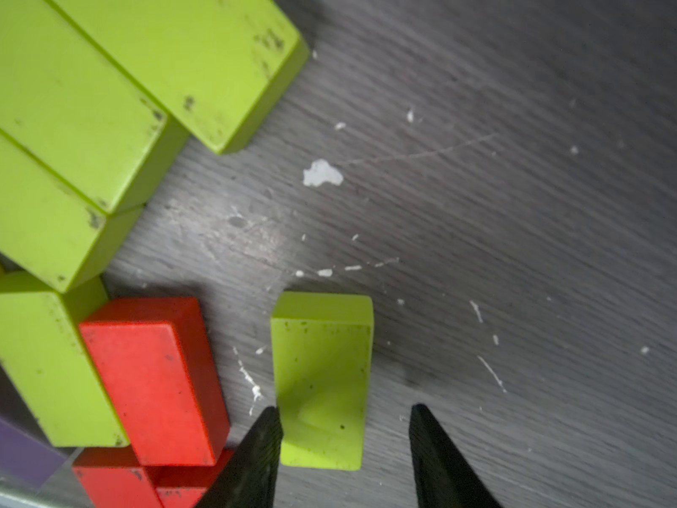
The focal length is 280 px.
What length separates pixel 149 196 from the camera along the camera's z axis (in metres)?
0.08

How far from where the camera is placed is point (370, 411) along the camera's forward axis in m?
0.11

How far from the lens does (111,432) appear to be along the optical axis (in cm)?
10.0

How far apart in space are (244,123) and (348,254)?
42mm

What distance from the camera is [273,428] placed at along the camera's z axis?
0.09 m

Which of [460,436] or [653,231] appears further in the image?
[460,436]

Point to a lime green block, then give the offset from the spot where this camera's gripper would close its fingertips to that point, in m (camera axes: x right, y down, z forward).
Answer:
(321, 373), offset (-0.010, -0.018, -0.009)

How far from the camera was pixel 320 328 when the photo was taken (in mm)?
80

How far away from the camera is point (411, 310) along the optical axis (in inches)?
3.56

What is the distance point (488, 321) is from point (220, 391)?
9.7 cm

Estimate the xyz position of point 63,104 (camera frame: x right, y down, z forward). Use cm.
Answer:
(-5.9, -3.0, 6.4)

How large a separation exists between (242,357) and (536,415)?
0.11 m

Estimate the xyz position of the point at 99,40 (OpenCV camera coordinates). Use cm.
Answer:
(-4.7, -3.9, 5.9)

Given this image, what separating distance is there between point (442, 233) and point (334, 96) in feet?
0.15

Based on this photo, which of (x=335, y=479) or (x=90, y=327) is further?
(x=335, y=479)

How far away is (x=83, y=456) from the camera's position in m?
0.11

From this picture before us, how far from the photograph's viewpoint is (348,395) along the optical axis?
8.9 cm

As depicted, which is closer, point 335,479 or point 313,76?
point 313,76
